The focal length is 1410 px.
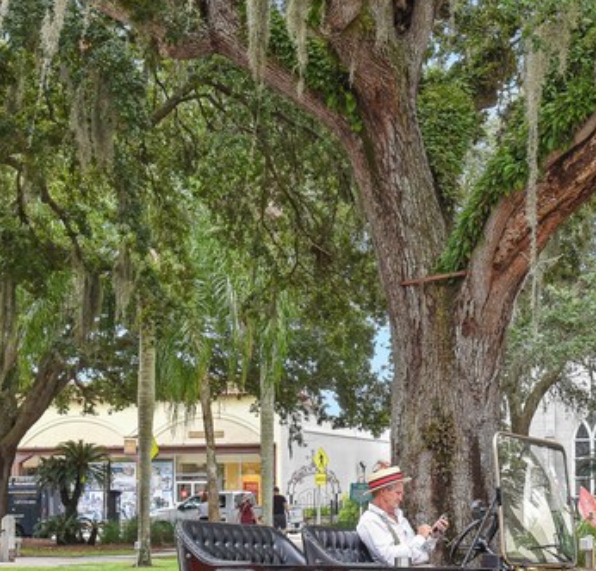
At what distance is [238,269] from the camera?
1273 inches

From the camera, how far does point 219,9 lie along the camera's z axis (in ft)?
45.6

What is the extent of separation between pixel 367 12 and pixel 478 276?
104 inches

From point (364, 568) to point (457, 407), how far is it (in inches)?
181

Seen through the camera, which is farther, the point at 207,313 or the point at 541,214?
the point at 207,313

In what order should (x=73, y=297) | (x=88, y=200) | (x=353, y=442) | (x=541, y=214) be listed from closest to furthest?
(x=541, y=214)
(x=88, y=200)
(x=73, y=297)
(x=353, y=442)

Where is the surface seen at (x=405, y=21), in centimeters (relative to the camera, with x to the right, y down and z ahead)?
(107, -262, 1413)

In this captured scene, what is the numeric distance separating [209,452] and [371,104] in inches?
1070

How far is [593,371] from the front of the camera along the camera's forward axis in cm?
3871

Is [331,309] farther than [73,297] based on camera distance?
No

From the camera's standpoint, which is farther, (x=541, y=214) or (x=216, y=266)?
(x=216, y=266)

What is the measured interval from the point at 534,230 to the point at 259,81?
3357mm

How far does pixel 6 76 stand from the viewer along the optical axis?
56.8ft

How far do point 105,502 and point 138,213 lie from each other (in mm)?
34421

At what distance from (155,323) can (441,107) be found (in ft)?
23.5

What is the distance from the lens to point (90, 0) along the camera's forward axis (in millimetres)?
13270

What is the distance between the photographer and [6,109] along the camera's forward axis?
57.2 feet

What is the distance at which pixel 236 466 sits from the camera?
6439cm

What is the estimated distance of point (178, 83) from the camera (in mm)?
18409

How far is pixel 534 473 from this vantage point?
871 centimetres

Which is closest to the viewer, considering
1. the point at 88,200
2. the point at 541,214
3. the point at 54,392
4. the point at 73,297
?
the point at 541,214

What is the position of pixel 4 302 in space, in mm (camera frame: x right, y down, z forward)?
(-4382, 262, 21384)

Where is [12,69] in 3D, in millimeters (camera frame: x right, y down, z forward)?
(-3324, -2510, 16818)
